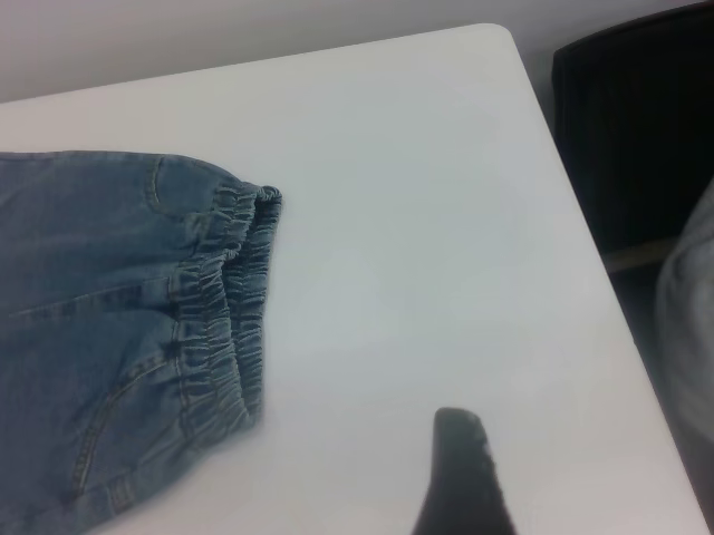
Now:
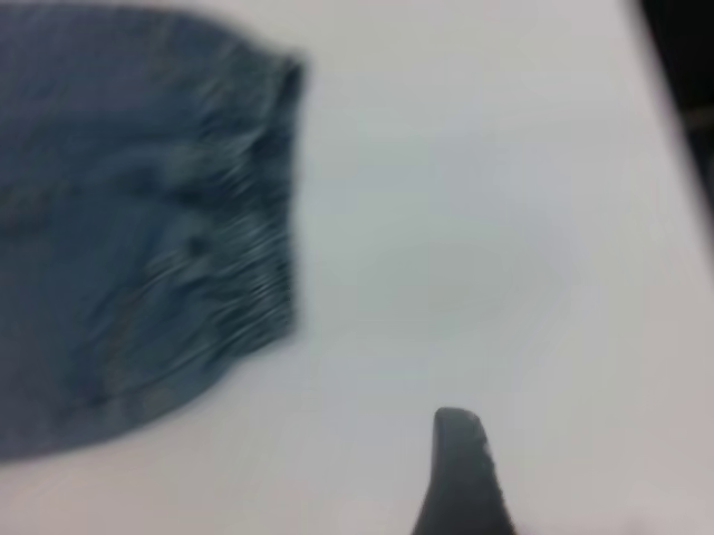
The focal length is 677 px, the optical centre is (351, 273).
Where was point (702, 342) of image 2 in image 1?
[632, 409]
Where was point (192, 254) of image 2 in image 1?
[167, 357]
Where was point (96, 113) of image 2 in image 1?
[89, 245]
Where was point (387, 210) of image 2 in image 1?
[344, 310]
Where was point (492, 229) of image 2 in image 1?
[437, 321]
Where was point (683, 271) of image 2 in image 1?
[608, 348]
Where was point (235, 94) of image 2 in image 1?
[212, 224]
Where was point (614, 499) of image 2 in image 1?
out of view
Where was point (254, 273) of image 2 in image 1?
[224, 370]
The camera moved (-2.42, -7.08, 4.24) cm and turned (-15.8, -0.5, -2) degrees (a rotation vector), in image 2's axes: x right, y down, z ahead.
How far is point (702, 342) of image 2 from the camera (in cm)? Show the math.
In image 1: (632, 409)
Lens distortion: small
Without the rotation = (632, 409) rotated by (15.8, 0.5, 2) degrees = (632, 230)
Parallax in y = 230 − 342 = -112 px
Pixels from centre = 230 − 273 = -43 px
Depth = (focal length × move down − pixels from centre × move ahead) ÷ parallax = (677 × (-7.08) − (-43) × 4.24) ÷ (-112) = (-4793.16 − (-182.32)) ÷ (-112) = -4610.84 ÷ (-112) = 41.2 cm
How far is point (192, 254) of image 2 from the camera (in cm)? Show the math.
In image 1: (167, 357)
Lens distortion: small
Without the rotation = (167, 357) rotated by (15.8, 0.5, 2) degrees = (173, 163)
Parallax in y = 163 − 254 = -91 px
Pixels from centre = 163 − 273 = -110 px
Depth = (focal length × move down − pixels from centre × move ahead) ÷ parallax = (677 × (-7.08) − (-110) × 4.24) ÷ (-91) = (-4793.16 − (-466.4)) ÷ (-91) = -4326.76 ÷ (-91) = 47.5 cm
